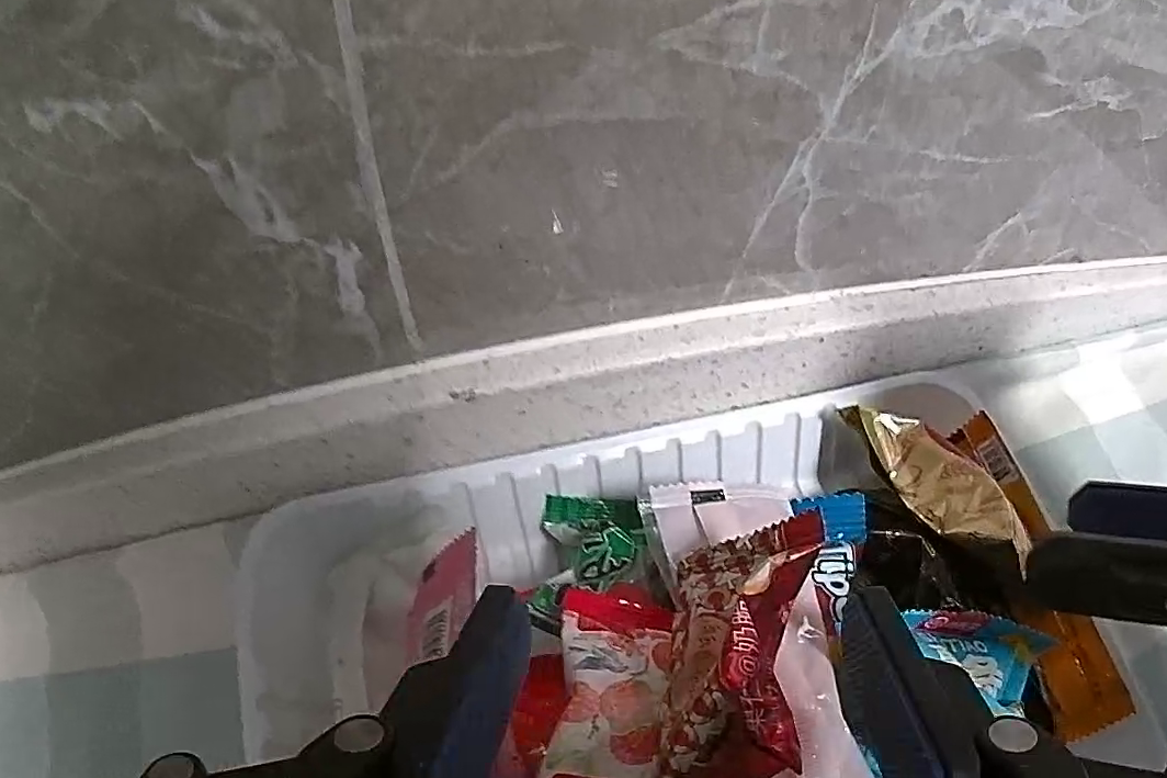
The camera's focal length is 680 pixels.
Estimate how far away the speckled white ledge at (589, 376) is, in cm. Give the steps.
Actual size ≈ 3.7 cm
Endpoints: (580, 330), (602, 435)
Apparent size = √((602 − 580)² + (435 − 330)²) = 107 px
Distance from the camera = focal length × actual size ÷ apparent size = 680 × 3.7 ÷ 107 = 23.5 cm
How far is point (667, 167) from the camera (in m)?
0.175
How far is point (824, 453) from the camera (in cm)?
25.2
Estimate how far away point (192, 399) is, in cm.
17.5
